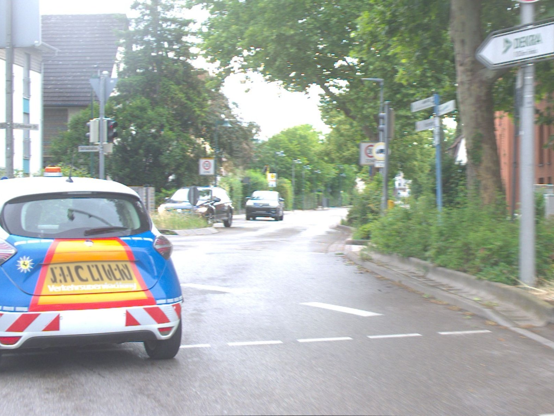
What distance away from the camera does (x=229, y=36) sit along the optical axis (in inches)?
1799

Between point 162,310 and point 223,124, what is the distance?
185 ft

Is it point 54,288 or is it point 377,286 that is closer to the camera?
point 54,288

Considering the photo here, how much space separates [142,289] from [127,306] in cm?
23

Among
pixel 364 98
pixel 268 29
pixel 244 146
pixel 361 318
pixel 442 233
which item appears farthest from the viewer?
pixel 244 146

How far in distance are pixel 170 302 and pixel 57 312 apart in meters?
0.86

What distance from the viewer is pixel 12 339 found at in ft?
28.5

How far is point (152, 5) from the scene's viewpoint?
65636mm

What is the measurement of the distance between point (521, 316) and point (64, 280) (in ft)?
17.0

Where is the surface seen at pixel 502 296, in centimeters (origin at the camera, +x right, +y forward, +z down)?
(252, 1321, 98)

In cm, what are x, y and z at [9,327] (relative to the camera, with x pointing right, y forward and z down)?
(-196, 872, 87)

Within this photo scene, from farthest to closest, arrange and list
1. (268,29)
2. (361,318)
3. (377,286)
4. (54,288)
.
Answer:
(268,29)
(377,286)
(361,318)
(54,288)

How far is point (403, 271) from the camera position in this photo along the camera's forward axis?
1695 centimetres

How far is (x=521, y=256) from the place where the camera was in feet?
45.3

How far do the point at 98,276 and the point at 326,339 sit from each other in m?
2.84

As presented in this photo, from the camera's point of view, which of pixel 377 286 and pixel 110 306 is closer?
pixel 110 306

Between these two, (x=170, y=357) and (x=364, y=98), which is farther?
(x=364, y=98)

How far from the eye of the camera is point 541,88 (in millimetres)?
21128

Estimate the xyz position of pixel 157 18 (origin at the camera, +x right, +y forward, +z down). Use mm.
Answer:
(-6591, 65219, -10327)

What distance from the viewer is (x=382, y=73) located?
1609 inches

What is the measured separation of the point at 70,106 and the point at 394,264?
5050 cm

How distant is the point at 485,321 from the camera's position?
40.8ft

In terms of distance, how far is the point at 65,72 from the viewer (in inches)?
2653
